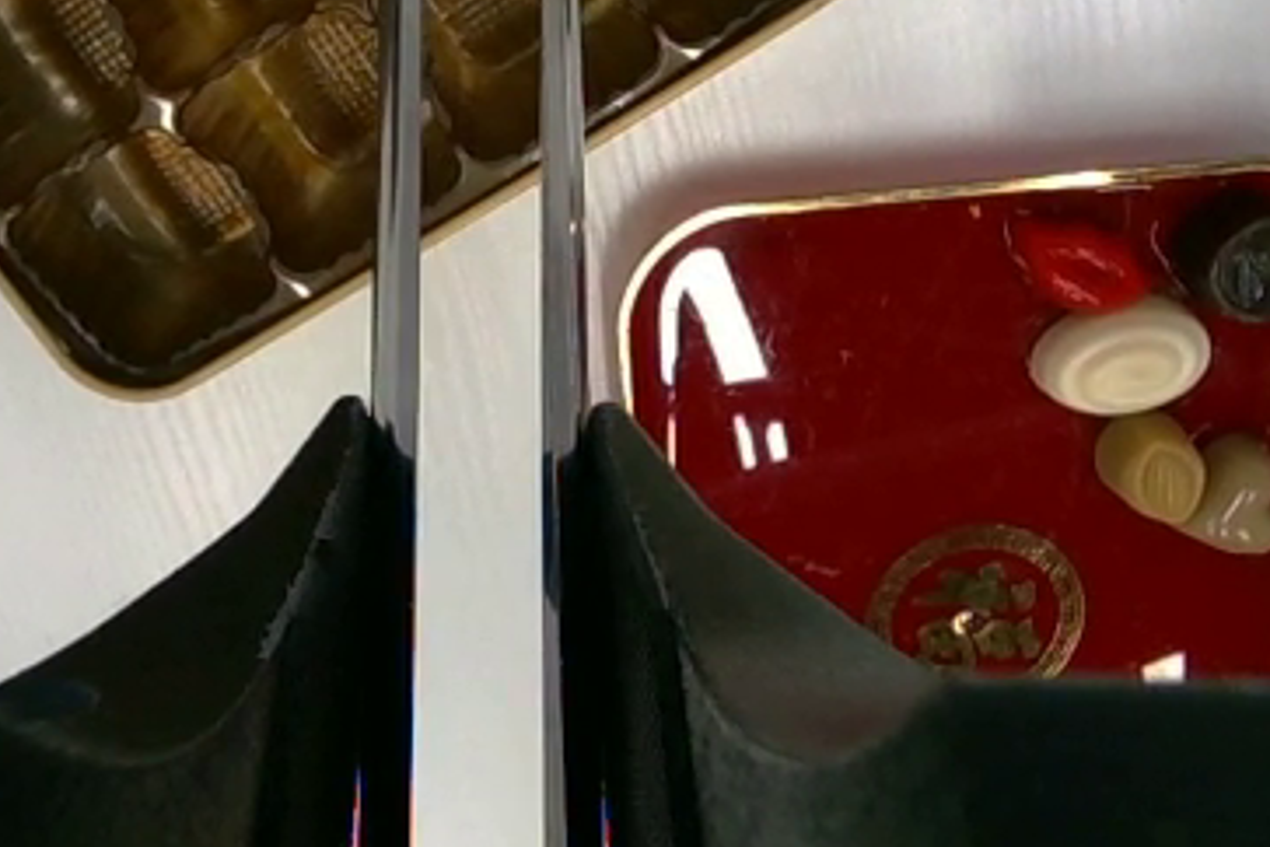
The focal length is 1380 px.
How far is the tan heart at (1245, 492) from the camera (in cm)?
33.3
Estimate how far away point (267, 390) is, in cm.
33.1
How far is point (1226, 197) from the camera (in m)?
0.303
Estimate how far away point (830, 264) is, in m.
0.315
